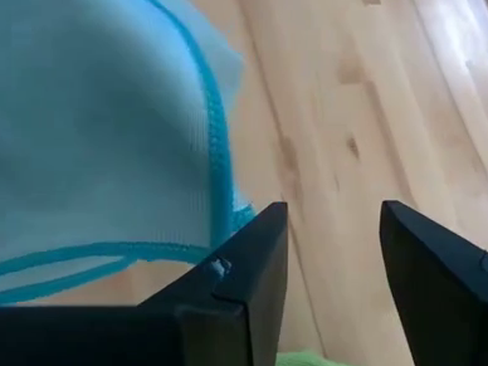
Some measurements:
The green towel located at (296, 364) lies to the gripper's left.
The TCP, moving up or down in the tool frame to center on the green towel located at (296, 364), needs to go fourteen centimetres down.
From where the picture was taken, the green towel located at (296, 364) is about twenty-three centimetres away.
